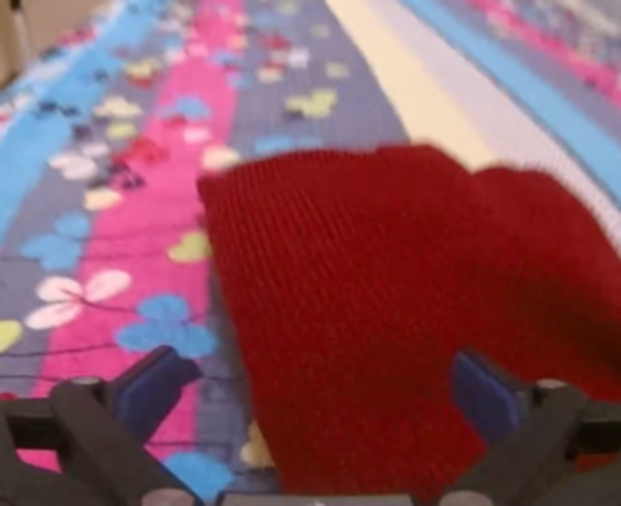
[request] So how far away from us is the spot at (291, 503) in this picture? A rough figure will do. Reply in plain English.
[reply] Its depth is about 0.06 metres.
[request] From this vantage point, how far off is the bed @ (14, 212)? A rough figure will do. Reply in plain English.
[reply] The depth is 0.45 metres.
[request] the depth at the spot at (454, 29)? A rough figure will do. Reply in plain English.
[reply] Looks like 1.00 metres.
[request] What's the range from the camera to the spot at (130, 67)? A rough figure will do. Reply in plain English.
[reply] 0.79 metres or so.
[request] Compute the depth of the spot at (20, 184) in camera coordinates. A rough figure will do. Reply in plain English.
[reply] Its depth is about 0.49 metres.
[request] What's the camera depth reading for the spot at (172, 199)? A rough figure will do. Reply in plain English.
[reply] Roughly 0.47 metres from the viewpoint.
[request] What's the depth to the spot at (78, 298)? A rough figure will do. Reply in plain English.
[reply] Its depth is about 0.36 metres.
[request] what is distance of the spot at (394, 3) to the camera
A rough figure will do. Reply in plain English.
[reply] Approximately 1.18 metres.
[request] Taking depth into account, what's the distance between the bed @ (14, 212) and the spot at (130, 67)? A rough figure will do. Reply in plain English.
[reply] Approximately 0.43 metres.
